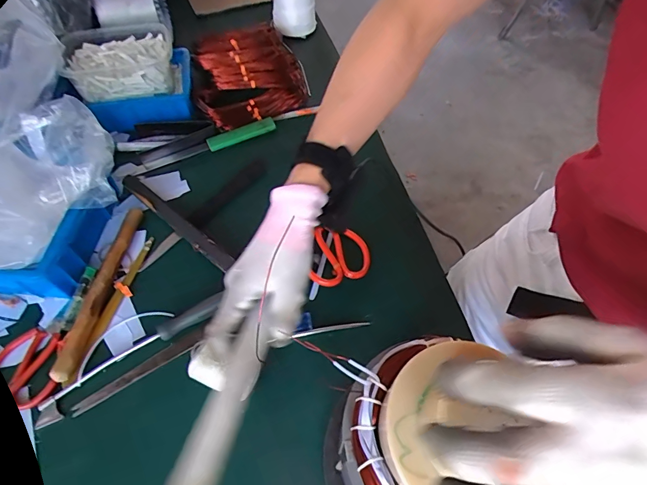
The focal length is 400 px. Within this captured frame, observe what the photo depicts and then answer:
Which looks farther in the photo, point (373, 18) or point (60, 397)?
point (60, 397)

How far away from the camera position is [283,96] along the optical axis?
702mm

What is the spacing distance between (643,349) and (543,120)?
5.865ft

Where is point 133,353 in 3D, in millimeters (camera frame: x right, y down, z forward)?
(-228, 134, 481)

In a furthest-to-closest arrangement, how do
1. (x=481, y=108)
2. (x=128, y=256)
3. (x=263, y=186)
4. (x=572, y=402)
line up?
(x=481, y=108) → (x=263, y=186) → (x=128, y=256) → (x=572, y=402)

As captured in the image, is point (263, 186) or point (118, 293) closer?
point (118, 293)

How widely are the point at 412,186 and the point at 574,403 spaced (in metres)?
1.461

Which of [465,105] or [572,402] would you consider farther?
[465,105]

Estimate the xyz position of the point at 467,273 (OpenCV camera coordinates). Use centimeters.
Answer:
(20.1, 4.3, 55.7)

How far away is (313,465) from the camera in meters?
0.435

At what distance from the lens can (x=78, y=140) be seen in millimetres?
520

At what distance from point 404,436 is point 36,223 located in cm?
46.1

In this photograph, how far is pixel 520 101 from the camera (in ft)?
5.708

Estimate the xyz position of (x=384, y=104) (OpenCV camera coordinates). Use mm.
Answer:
(57, -129, 375)

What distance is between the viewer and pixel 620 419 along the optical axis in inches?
6.25

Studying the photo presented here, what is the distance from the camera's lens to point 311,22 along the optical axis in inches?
34.01

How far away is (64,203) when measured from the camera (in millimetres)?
488

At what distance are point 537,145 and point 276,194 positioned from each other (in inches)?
63.95

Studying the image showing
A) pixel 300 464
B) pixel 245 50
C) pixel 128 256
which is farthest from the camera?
pixel 245 50

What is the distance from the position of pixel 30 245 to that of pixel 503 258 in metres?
0.560

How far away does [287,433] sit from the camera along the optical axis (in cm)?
44.3

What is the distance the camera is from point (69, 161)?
1.800ft

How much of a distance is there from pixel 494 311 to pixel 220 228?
40.4cm
